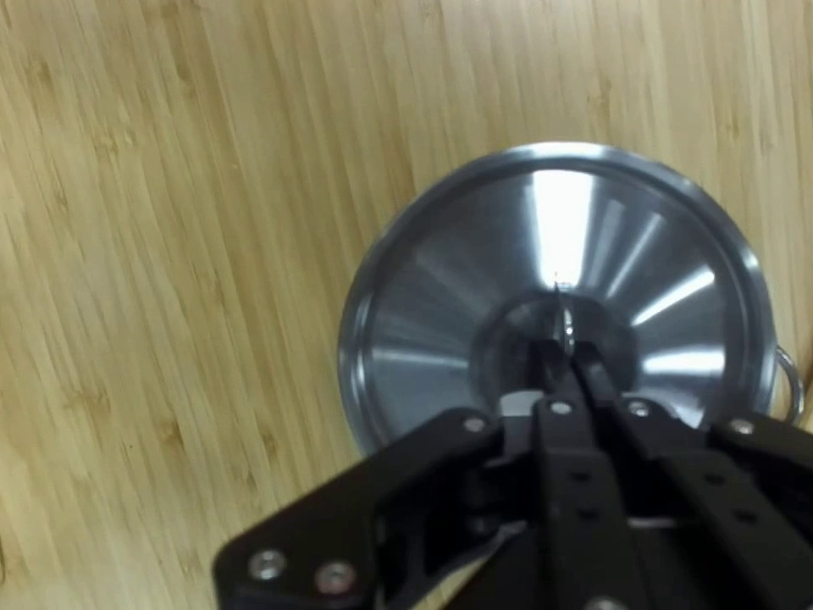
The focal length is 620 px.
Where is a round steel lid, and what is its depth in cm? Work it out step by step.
Pixel: (563, 234)
Edges: (344, 306), (760, 273)
Span in pixels = √((760 - 344)² + (306 - 273)²) = 417 px
True span ≈ 11.3 cm
Distance from the camera = focal length × true span / span in pixels = 620 × 11.3 / 417 = 16.8 cm
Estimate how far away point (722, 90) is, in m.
0.236
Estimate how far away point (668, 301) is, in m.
0.169
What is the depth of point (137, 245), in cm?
24.2
